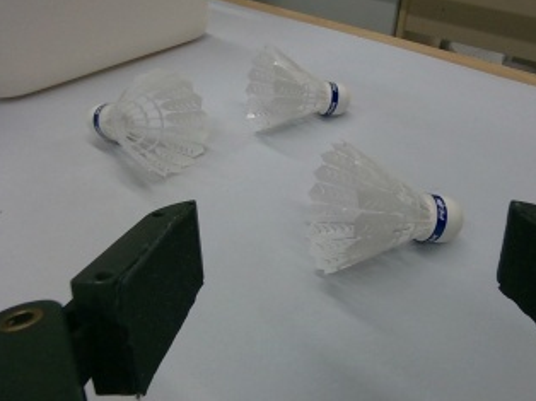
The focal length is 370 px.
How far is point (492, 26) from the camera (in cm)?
128.2
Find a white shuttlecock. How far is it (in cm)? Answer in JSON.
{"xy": [152, 122], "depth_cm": 24.1}
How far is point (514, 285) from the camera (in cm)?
9.4
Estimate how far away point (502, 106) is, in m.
0.335
